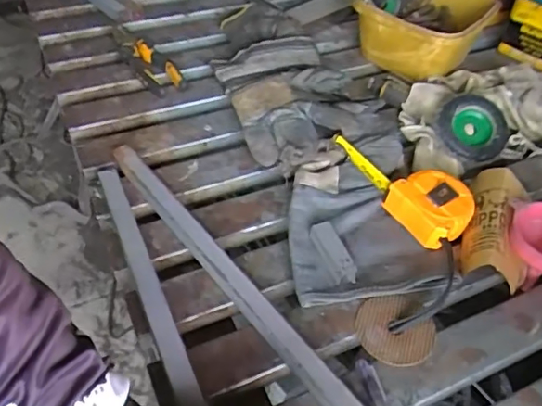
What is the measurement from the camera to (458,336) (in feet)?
1.57

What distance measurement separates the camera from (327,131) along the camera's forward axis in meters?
0.62

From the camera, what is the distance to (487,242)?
510 mm

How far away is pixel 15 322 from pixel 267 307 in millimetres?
211

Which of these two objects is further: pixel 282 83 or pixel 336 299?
pixel 282 83

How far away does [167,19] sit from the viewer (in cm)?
83.8

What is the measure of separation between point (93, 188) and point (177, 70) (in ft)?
0.71

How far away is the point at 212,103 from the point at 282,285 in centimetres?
29.7

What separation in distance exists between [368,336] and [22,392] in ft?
0.92

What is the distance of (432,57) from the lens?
0.70 meters

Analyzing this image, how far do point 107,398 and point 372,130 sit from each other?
15.60 inches

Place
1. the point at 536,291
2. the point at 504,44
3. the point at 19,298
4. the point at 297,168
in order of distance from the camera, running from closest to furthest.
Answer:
the point at 19,298 → the point at 536,291 → the point at 297,168 → the point at 504,44

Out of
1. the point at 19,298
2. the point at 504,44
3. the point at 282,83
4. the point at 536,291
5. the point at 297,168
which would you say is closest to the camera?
the point at 19,298

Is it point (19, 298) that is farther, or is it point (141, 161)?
point (141, 161)

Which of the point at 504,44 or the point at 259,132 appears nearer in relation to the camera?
the point at 259,132

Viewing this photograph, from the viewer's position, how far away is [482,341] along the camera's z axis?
1.562 feet

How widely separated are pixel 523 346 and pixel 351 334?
158mm

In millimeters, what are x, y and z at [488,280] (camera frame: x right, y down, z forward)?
(220, 78, 532)

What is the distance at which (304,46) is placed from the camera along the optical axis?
2.428ft

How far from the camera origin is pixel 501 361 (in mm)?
470

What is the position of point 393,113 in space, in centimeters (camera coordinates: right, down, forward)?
(16.5, -12.0, 71.1)

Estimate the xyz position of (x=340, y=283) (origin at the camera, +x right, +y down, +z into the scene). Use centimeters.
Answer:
(6.6, 7.7, 51.0)

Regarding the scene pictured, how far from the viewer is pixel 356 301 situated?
0.50 metres
